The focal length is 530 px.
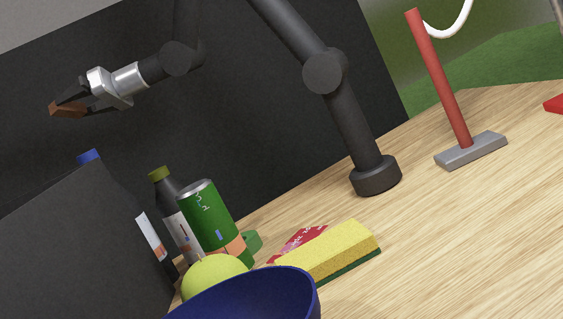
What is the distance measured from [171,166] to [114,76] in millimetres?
359

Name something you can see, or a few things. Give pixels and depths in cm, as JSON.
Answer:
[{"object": "can", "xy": [212, 221], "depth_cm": 66.9}, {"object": "sponge", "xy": [333, 252], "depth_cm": 56.8}, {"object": "card", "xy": [298, 240], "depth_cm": 71.8}, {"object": "block", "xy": [68, 109], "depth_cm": 85.3}]

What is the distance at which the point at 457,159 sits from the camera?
27.12 inches

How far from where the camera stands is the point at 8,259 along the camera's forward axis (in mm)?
446

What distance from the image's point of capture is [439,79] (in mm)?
683

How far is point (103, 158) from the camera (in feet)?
3.662

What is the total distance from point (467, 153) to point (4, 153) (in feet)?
2.876

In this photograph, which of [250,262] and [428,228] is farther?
[250,262]

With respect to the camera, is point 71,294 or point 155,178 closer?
point 71,294

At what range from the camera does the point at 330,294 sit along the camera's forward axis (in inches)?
21.36

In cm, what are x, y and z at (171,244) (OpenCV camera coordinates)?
(-24.3, 18.7, 117.2)

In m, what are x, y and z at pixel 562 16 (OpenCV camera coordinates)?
(0.358, -0.182, 0.676)

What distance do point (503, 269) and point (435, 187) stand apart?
23.3 cm

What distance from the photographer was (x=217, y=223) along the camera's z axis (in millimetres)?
671

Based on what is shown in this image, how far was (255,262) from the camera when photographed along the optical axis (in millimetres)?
721

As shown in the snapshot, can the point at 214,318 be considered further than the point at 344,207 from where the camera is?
No

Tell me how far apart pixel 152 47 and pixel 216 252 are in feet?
2.007

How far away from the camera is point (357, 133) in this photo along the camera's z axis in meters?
0.731
